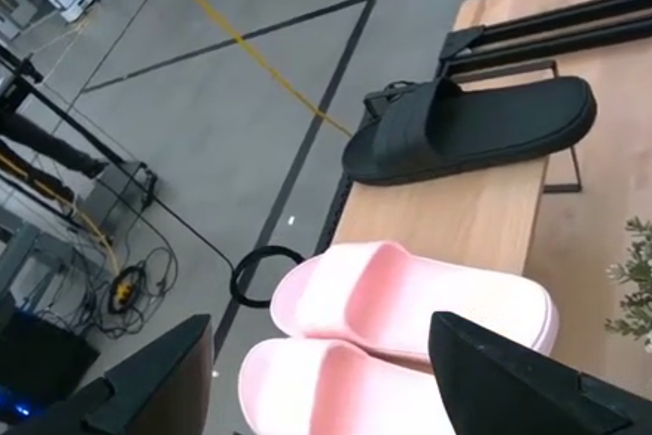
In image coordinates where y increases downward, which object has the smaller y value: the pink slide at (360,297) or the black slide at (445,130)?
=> the black slide
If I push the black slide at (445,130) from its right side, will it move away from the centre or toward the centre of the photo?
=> toward the centre
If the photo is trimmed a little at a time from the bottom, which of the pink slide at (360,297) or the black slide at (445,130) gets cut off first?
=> the pink slide
